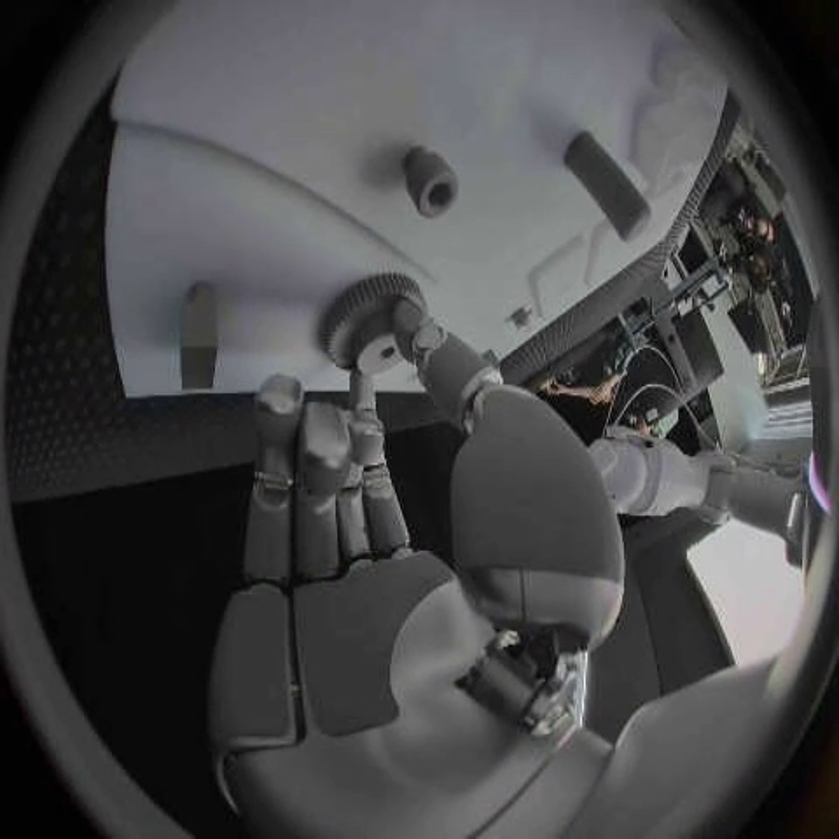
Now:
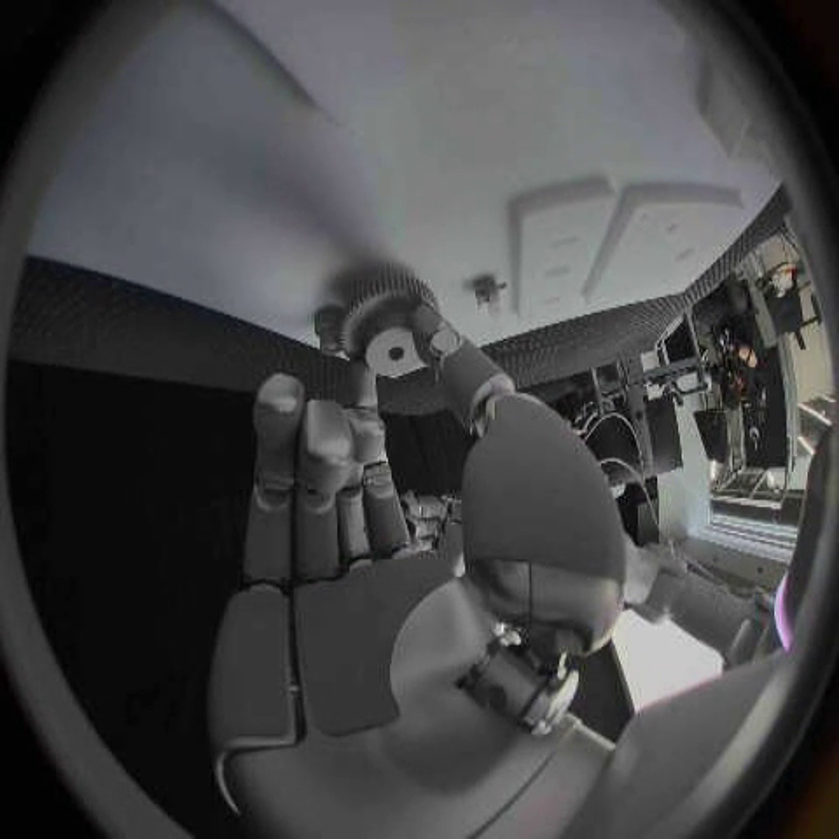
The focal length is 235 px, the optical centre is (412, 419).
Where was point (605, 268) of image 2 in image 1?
[594, 265]
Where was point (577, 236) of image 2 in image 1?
[569, 267]
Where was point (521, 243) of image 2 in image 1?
[537, 289]
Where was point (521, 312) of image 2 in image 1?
[544, 316]
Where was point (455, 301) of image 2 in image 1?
[500, 330]
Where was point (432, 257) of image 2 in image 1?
[487, 317]
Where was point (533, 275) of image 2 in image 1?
[547, 296]
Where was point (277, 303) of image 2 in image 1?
[395, 375]
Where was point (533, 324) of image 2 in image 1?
[554, 316]
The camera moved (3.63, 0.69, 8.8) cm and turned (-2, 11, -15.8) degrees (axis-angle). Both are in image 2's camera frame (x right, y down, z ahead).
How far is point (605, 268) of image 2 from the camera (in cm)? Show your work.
Same point in image 1: (594, 265)
Lens distortion: too large to triangulate
Depth by eye ~ 12.9 cm
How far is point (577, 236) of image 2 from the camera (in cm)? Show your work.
Same point in image 1: (569, 267)
Lens distortion: too large to triangulate
Depth by eye ~ 9.9 cm
